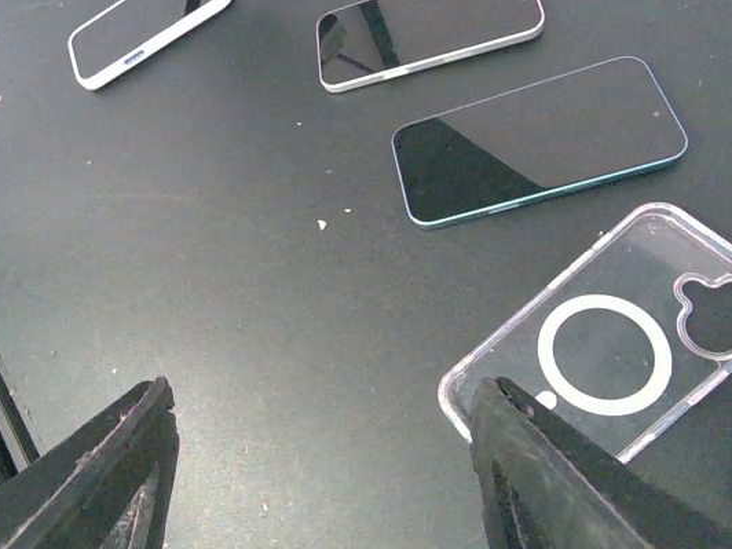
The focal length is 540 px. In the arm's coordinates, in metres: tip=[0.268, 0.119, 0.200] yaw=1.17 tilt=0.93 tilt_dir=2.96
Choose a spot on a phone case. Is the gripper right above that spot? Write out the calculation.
Phone case: pixel (621, 376)
Going straight down, the gripper lands at: (437, 453)
Gap right in the image: about 0.088 m
Gap up in the image: about 0.032 m
Image right, in the arm's axes = (cos(yaw), sin(yaw)) = (cos(1.17), sin(1.17)) = (0.390, 0.921)
Image up, in the arm's axes = (-sin(yaw), cos(yaw)) = (-0.921, 0.390)
Move = gap right * image right + gap up * image up = 0.088 * (0.390, 0.921) + 0.032 * (-0.921, 0.390) = (0.005, 0.094) m
Goal = tip + move = (0.268, 0.119) + (0.005, 0.094) = (0.273, 0.213) m
Length of the move = sqrt(0.005^2 + 0.094^2) = 0.094 m
Lined up (within 0.02 m)? 0.094 >= 0.02, so no
